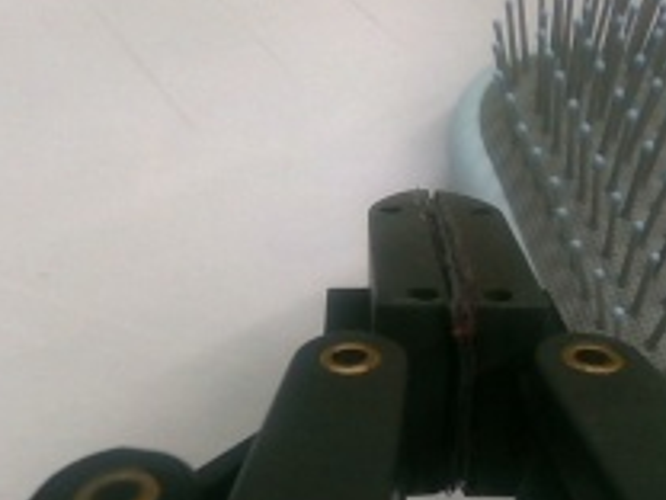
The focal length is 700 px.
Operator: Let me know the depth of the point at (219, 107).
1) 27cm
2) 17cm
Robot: 2
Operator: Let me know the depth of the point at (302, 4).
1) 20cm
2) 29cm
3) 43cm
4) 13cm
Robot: 1
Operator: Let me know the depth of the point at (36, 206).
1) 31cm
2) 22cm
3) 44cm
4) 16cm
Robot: 4
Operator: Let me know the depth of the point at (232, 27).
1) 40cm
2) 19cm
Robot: 2
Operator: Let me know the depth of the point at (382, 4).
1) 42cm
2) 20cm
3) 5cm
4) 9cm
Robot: 2
